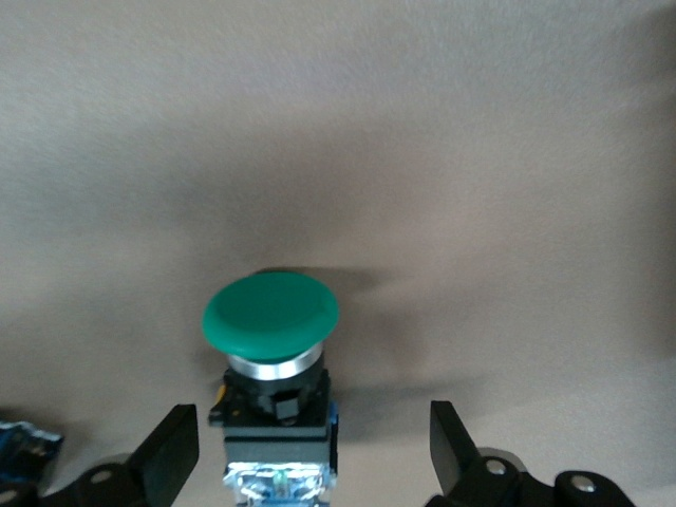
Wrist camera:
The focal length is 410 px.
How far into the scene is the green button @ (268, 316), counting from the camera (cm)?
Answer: 11.5 cm
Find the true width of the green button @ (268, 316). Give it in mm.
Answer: 38 mm
